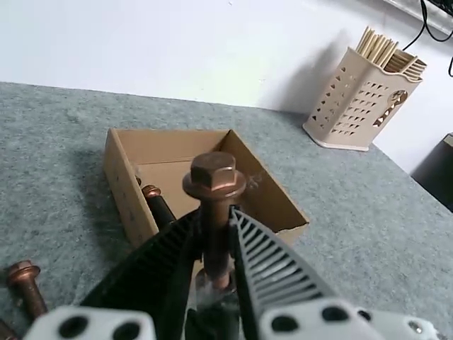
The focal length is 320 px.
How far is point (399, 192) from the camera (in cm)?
57.0
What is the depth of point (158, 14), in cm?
41.9
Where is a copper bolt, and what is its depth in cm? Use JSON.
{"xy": [214, 179], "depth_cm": 10.6}
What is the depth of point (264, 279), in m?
0.092
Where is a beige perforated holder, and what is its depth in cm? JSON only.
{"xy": [361, 99], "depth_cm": 55.4}
